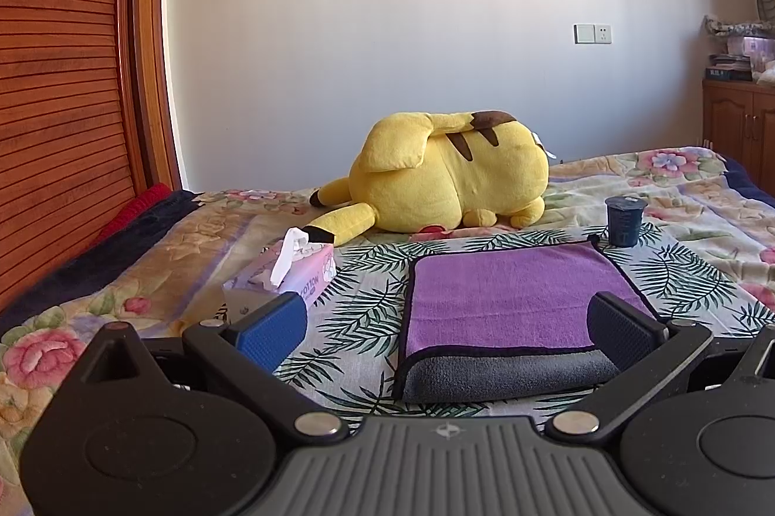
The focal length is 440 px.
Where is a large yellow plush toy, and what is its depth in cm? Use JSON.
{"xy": [450, 170], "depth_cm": 78.6}
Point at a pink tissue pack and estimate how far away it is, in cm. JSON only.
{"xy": [310, 274], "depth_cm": 50.2}
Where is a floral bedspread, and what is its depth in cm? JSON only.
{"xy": [721, 215], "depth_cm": 74.2}
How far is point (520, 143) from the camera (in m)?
0.790
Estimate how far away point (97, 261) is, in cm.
53.4
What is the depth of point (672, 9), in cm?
164.8
